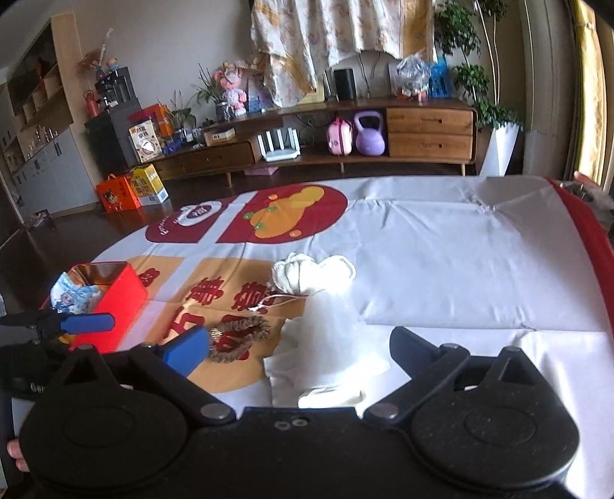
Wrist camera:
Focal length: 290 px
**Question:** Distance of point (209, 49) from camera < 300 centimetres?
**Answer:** yep

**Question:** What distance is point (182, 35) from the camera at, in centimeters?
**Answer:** around 152.4 centimetres

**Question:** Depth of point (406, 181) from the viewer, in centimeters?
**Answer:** around 54.6 centimetres

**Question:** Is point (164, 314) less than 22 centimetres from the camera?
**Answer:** nope

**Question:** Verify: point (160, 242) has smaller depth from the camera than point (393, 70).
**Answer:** yep

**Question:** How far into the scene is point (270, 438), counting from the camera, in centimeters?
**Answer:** around 4.8 centimetres

